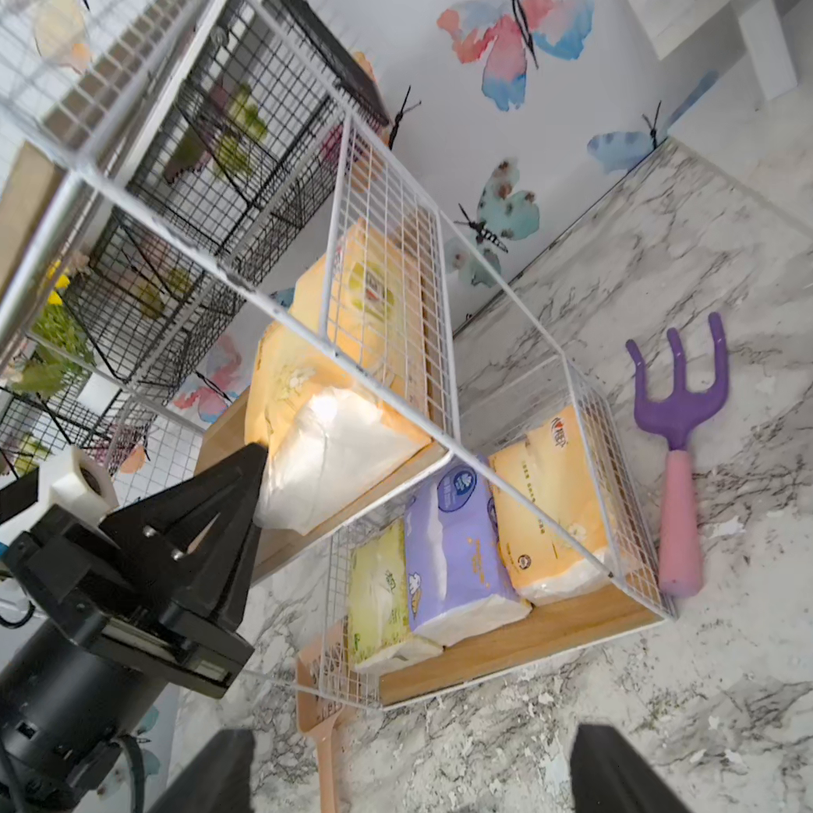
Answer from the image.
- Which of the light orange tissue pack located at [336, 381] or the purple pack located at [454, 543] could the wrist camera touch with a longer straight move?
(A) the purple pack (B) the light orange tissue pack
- (A)
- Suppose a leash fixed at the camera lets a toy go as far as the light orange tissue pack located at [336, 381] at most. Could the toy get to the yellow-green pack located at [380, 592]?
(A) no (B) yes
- (A)
